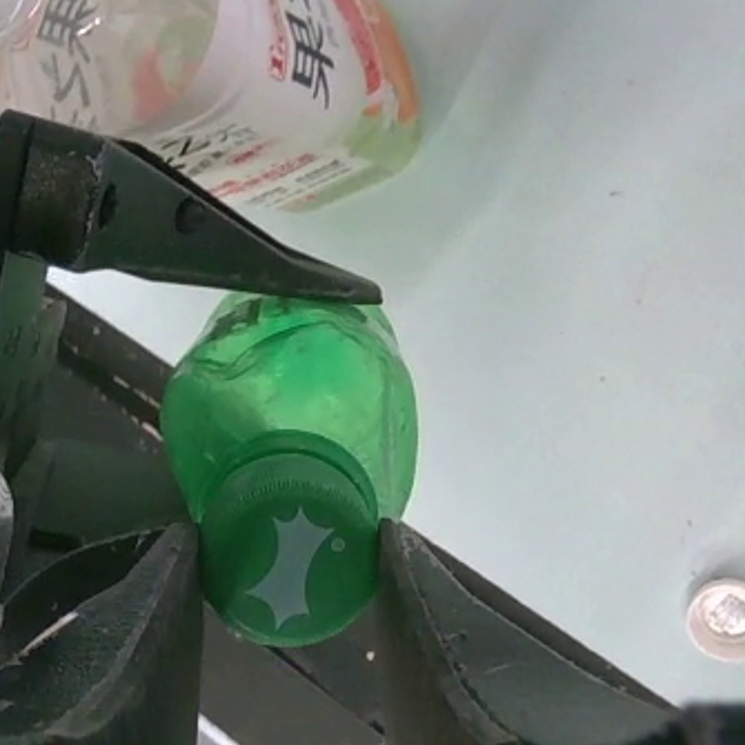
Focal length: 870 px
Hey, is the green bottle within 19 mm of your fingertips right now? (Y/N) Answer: N
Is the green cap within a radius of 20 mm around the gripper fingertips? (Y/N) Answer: Y
